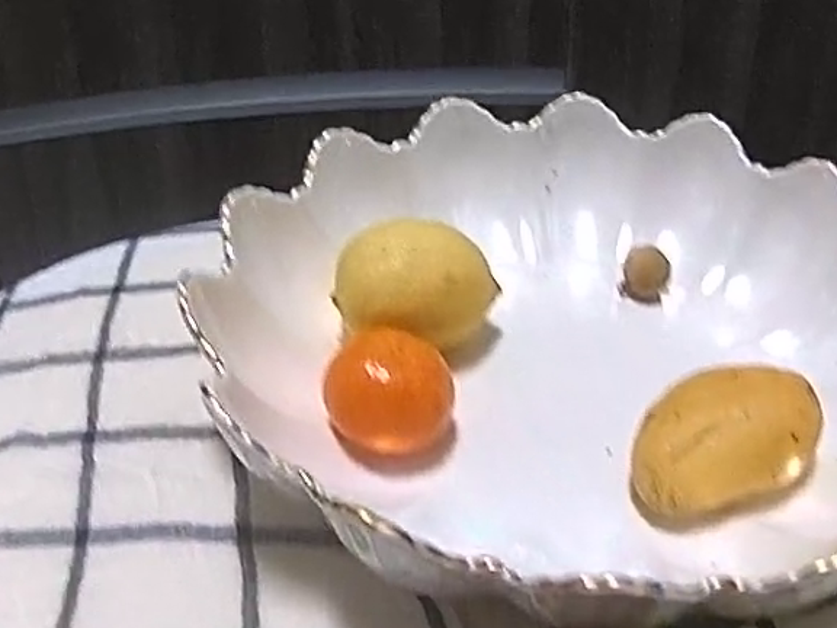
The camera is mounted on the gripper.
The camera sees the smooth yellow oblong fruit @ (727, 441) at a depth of 11.0 inches.
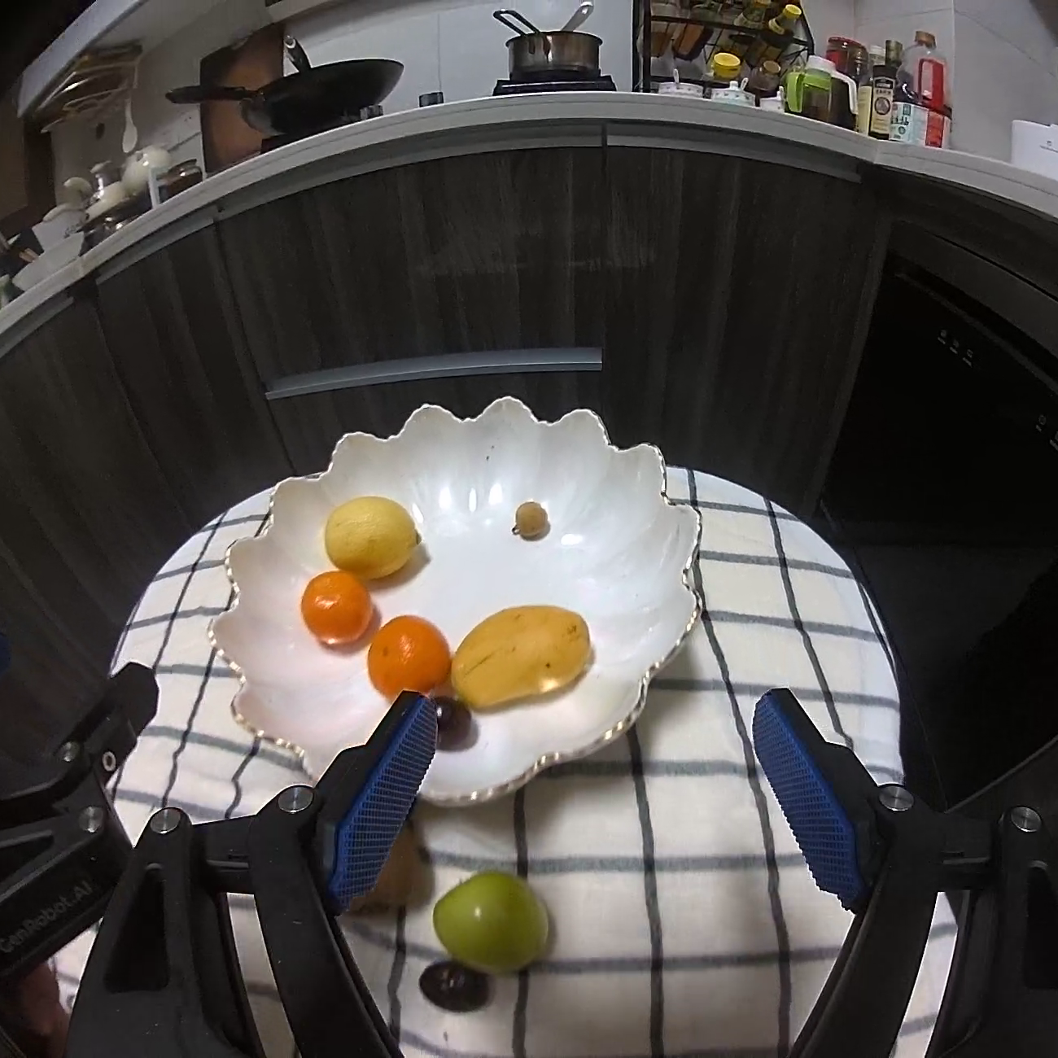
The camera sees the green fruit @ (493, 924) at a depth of 6.1 inches.
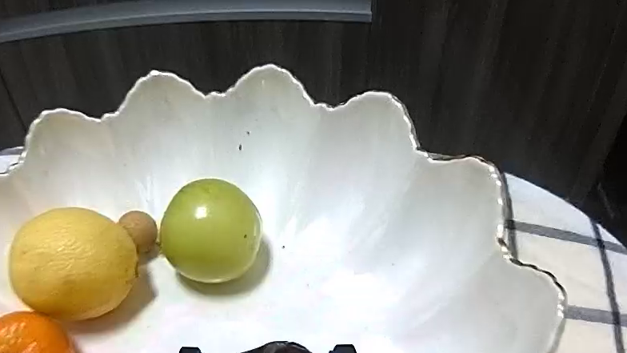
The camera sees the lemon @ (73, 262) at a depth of 8.0 inches.
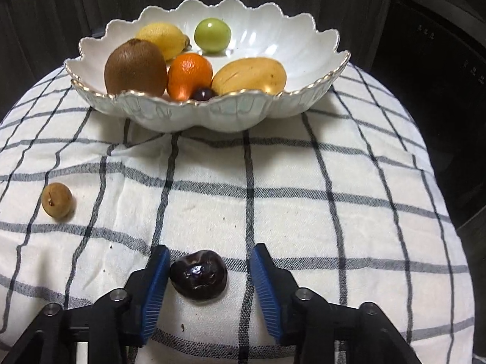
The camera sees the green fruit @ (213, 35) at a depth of 9.6 inches.
